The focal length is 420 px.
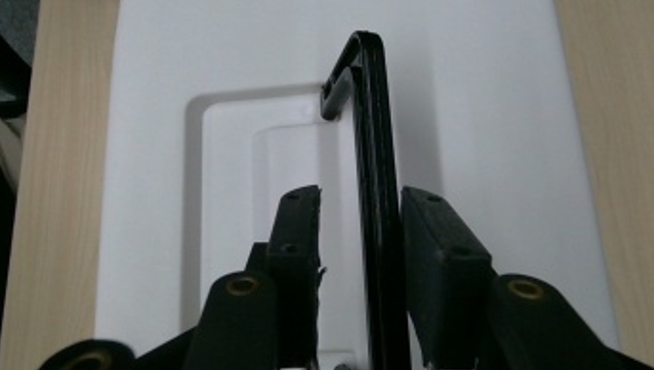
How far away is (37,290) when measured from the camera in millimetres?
297

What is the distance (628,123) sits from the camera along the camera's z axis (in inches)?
11.50

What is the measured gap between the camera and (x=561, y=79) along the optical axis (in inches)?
6.08

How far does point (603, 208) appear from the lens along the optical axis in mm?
282

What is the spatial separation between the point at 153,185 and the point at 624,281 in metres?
0.29

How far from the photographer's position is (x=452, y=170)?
15.1 centimetres

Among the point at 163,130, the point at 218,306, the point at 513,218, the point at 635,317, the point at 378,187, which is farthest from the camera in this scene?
the point at 635,317

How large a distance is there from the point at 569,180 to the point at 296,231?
0.11 meters

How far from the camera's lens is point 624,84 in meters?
0.30

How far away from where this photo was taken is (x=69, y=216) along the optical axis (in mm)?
308

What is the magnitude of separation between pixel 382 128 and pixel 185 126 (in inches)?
3.86

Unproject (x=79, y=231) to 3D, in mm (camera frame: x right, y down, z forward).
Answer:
(-186, 35, 305)

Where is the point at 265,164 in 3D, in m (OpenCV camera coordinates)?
(-0.024, -0.008, 0.162)

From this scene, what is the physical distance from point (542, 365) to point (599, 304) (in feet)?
0.28

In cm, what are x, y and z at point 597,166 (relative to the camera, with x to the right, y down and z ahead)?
(18.6, -1.2, 28.7)

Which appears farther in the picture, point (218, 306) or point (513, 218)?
point (513, 218)

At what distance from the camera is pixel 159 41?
173 mm

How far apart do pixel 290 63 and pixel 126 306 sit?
0.364ft

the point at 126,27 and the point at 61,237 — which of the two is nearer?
the point at 126,27

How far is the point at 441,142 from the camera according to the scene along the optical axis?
0.15 meters

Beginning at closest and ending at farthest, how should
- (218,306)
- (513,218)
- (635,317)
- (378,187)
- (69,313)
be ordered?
(218,306), (378,187), (513,218), (635,317), (69,313)

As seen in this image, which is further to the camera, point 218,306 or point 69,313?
point 69,313

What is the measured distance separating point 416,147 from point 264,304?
104 mm
